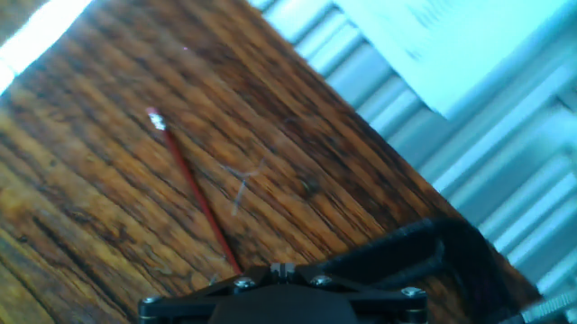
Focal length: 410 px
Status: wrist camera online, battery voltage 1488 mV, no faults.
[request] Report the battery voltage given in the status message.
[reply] The battery voltage is 1488 mV.
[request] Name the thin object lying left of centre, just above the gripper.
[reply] A red pencil
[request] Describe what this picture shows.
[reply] A thin red pencil with a shiny metal band near one end lies on a brown wood-grain surface, with a black gripper at the bottom and a pale ribbed surface at the upper right.
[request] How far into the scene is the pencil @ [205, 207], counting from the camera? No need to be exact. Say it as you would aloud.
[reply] three hundred fifty-one millimetres
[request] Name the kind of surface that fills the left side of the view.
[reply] A brown wood-grain surface
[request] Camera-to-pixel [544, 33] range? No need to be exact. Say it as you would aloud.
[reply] three hundred forty-eight millimetres
